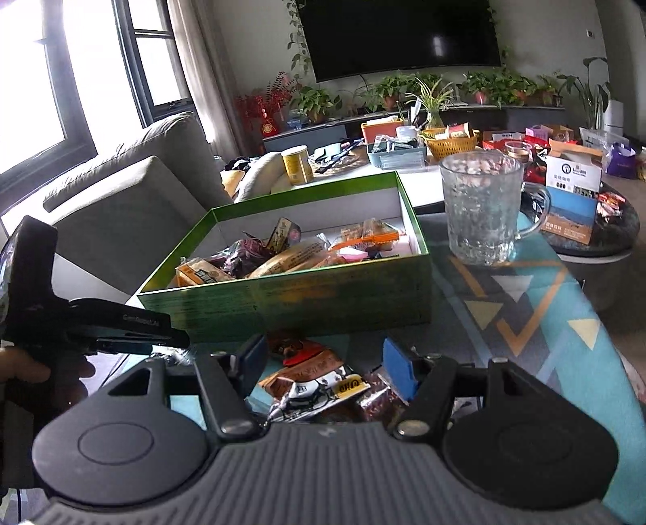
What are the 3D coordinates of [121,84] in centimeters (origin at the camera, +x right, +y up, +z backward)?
(-130.7, 118.2, -131.3)

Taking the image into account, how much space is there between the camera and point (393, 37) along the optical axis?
1829mm

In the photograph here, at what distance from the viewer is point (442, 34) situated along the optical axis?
1.736 metres

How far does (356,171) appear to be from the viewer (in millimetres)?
937

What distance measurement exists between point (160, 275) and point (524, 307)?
36.8 centimetres

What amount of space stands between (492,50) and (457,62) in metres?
0.375

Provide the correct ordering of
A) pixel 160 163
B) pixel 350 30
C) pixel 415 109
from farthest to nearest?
1. pixel 350 30
2. pixel 415 109
3. pixel 160 163

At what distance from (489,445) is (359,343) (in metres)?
0.200

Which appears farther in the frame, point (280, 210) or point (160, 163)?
point (160, 163)

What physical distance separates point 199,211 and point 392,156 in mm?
564

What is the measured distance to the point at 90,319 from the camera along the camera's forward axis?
0.480 ft

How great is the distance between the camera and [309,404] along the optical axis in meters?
0.179

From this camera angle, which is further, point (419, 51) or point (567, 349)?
point (419, 51)

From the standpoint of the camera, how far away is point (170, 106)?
1755mm

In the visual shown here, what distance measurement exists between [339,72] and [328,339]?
2.469 m

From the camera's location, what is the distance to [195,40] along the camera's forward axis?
166.3cm

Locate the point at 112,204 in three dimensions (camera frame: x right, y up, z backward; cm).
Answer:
(-45.9, 13.9, -51.8)

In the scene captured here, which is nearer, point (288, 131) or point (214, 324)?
point (214, 324)

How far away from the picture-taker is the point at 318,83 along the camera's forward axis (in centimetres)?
214.9

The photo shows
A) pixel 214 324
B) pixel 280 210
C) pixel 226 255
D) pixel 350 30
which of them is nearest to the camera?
pixel 214 324

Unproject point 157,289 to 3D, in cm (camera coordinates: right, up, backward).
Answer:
(-18.3, -2.2, -29.1)

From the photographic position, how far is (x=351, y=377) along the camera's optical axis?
0.621ft

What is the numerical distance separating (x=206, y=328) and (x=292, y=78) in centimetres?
246.6
